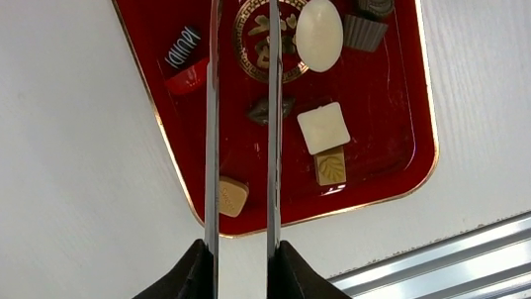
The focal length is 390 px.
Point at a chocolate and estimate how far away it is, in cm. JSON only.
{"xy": [317, 33], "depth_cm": 22.4}
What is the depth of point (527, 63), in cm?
24.0
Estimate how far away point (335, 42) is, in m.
0.225
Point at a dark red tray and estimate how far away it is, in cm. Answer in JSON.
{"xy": [146, 16], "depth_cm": 24.0}
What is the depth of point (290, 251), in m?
0.136
